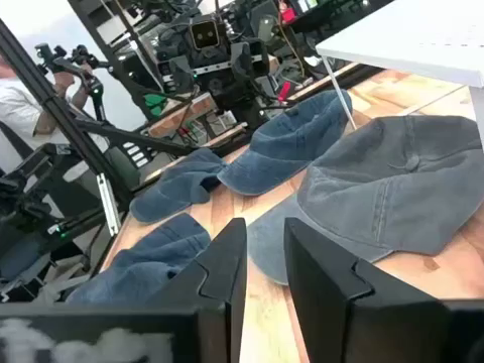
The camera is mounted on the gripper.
Which side is the blue denim cap at pixel (298, 134) on compared to the grey hat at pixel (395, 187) in the image, right or left?
(A) left
(B) right
(A) left
Which way, closer to the camera or farther from it, must the grey hat be carried to arrive at the blue denim cap at pixel (298, 134)?
(A) closer
(B) farther
(B) farther
